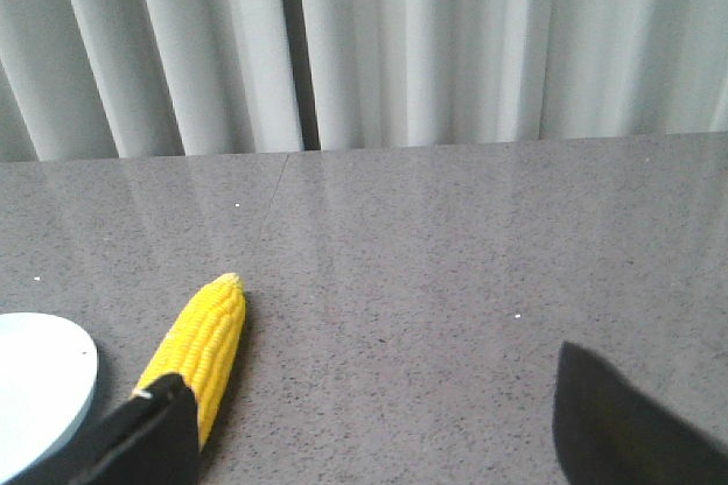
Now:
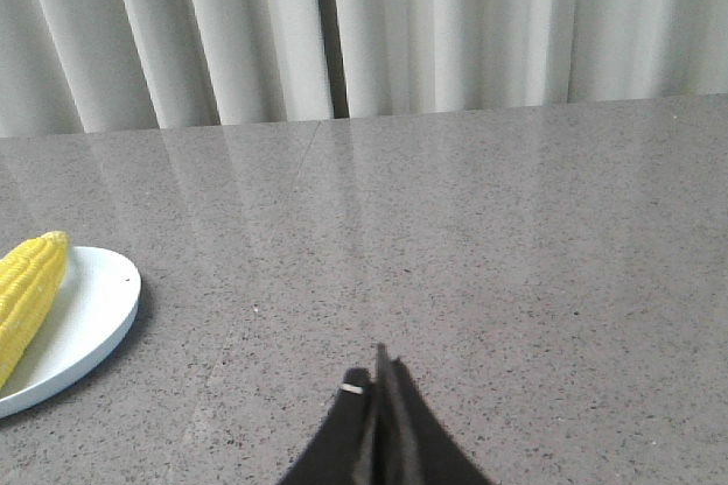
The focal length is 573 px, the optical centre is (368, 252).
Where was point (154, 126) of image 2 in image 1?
[113, 155]
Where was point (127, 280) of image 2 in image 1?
[84, 353]
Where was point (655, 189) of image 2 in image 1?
[629, 245]
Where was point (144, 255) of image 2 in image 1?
[101, 318]
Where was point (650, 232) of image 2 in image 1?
[626, 297]
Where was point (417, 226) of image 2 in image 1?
[391, 285]
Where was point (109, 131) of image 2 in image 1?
[64, 159]
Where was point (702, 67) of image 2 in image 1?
[673, 105]
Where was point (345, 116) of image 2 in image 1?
[316, 148]
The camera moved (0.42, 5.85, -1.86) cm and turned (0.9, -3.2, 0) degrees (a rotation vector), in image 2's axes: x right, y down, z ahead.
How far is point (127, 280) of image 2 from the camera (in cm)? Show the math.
Match in image 1: (84, 353)
Lens distortion: small
Corrected for the turn = (84, 353) rotated by (-0.9, 3.2, 0) degrees = (122, 360)
Parallax in y = 360 - 280 = 80 px
Pixels from centre = 360 - 252 = 108 px
Depth = (focal length * move down - pixels from centre * move ahead) / parallax = (573 * 5.85 - 108 * (-1.86)) / 80 = (3352.05 - (-200.88)) / 80 = 3552.93 / 80 = 44.4 cm
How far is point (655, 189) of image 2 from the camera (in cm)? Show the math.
Match in image 1: (629, 245)
Lens distortion: small
Corrected for the turn = (629, 245) rotated by (-0.9, 3.2, 0) degrees = (669, 254)
Parallax in y = 254 - 189 = 65 px
Pixels from centre = 254 - 252 = 2 px
Depth = (focal length * move down - pixels from centre * move ahead) / parallax = (573 * 5.85 - 2 * (-1.86)) / 65 = (3352.05 - (-3.72)) / 65 = 3355.77 / 65 = 51.6 cm
